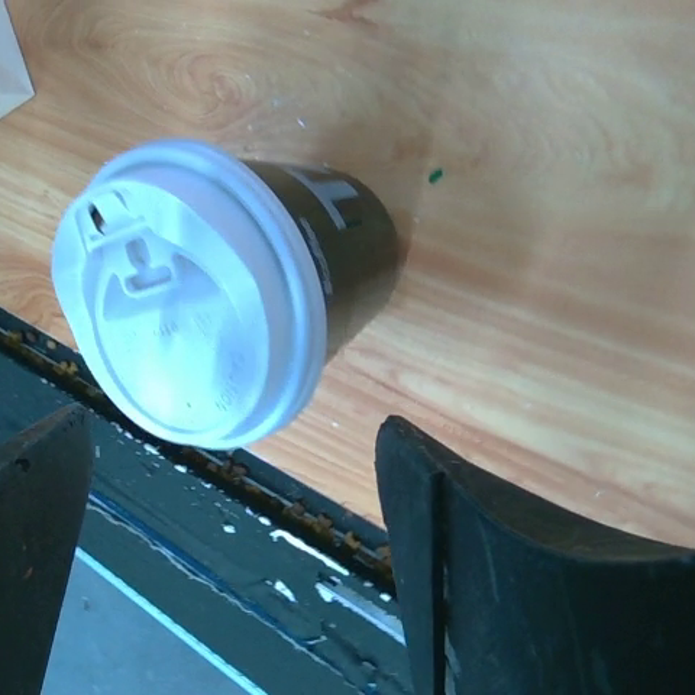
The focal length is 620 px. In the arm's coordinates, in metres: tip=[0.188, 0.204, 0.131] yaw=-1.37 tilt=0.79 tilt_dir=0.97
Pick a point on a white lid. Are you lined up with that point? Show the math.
White lid: at (184, 278)
Going straight down, the gripper lands at: (273, 394)
Gap right in the image: about -0.024 m
Gap up in the image: about 0.028 m
Image right, in the arm's axes = (cos(yaw), sin(yaw)) = (cos(-1.37), sin(-1.37)) = (0.199, -0.980)
Image up, in the arm's axes = (-sin(yaw), cos(yaw)) = (0.980, 0.199)
Move = gap right * image right + gap up * image up = -0.024 * (0.199, -0.980) + 0.028 * (0.980, 0.199) = (0.023, 0.029) m
Goal = tip + move = (0.188, 0.204) + (0.023, 0.029) = (0.211, 0.233) m
Distance to move = sqrt(0.023^2 + 0.029^2) = 0.037 m
Lined up (within 0.02 m)? 0.037 >= 0.02, so no
